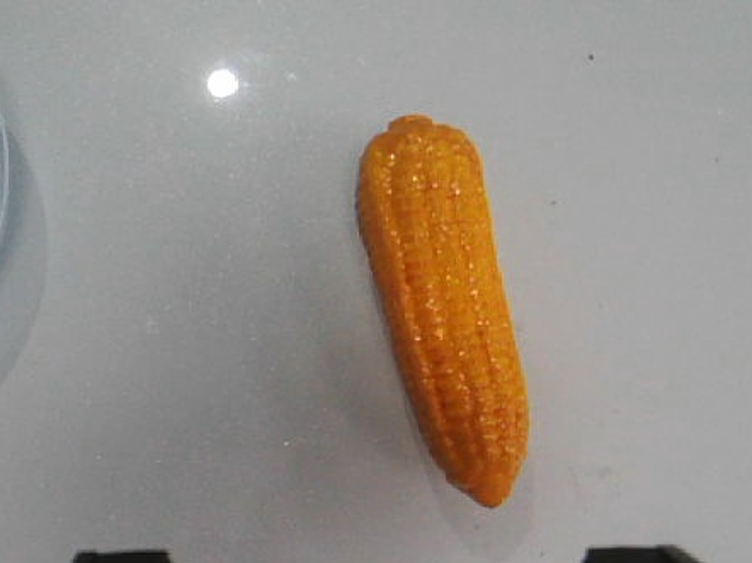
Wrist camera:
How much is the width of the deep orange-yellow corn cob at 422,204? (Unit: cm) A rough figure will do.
around 4 cm
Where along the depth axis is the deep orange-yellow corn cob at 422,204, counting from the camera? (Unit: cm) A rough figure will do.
around 28 cm
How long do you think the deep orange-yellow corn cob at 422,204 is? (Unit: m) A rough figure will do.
around 0.14 m
